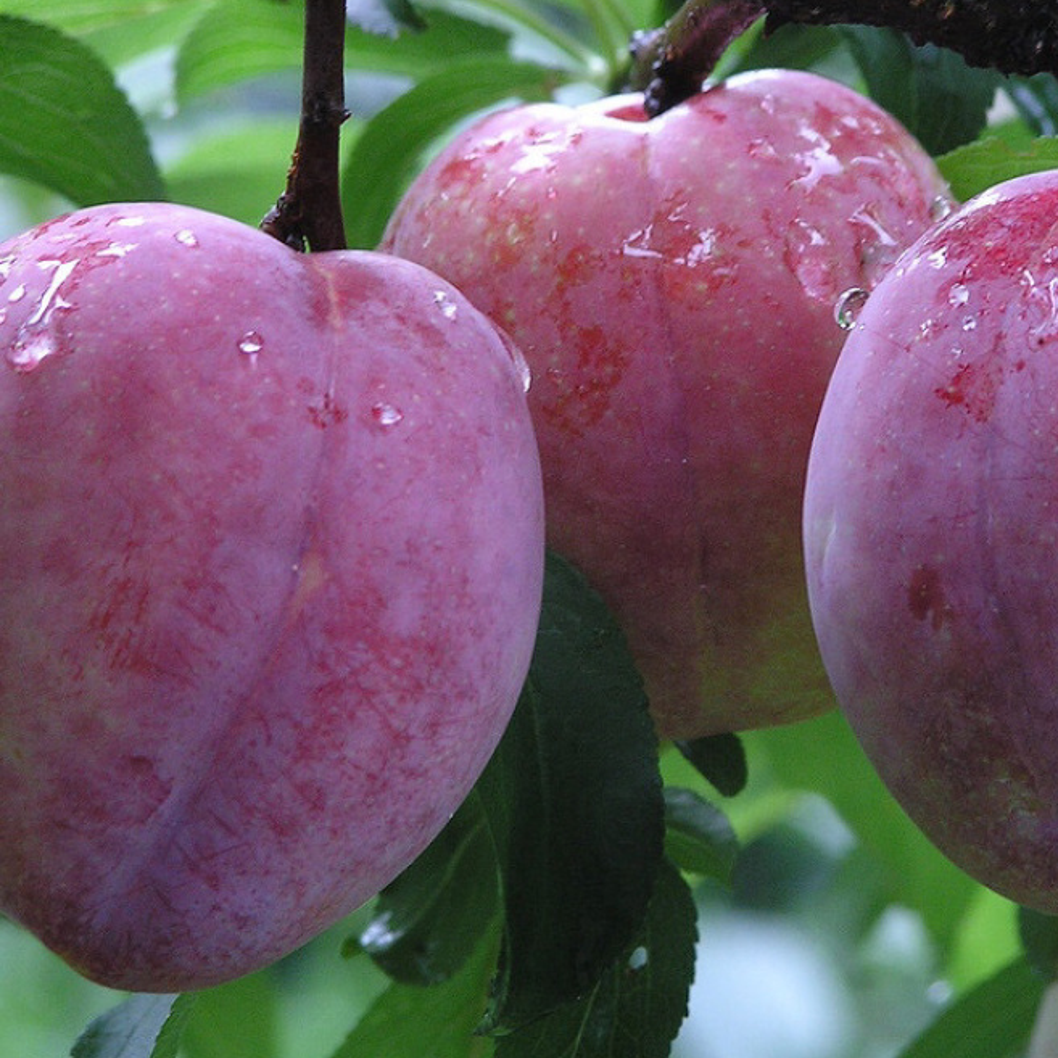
Query: Is the pink plum @ (683,347) more than 0.028 m in width? Reply YES or NO.
Result: YES
Query: What depth does the camera see the green leaf @ (570,809) at? No need to be exact.
Result: 0.23 m
Query: Let me know the depth of the pink plum @ (683,347). No need to be exact.
Result: 0.23 m
